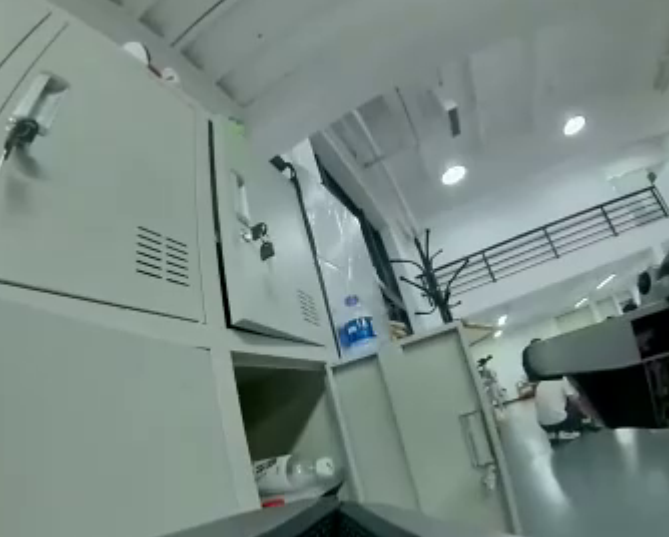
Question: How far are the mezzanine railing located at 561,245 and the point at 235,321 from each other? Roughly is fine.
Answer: Roughly 6684 millimetres.

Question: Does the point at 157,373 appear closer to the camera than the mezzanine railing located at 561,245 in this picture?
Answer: Yes.

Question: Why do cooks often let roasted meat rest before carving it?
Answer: Resting helps the meat hold on to its juices when it is cut.

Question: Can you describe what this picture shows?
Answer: It shows a low, tilted view of pale metal lockers, one of them open with a bottle inside, in a bright indoor space with an upper-level railing and a person crouching in the background.

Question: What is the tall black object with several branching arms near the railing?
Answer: A coat rack

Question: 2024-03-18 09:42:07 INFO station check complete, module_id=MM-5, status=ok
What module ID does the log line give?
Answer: The module ID in the log line is MM-5.

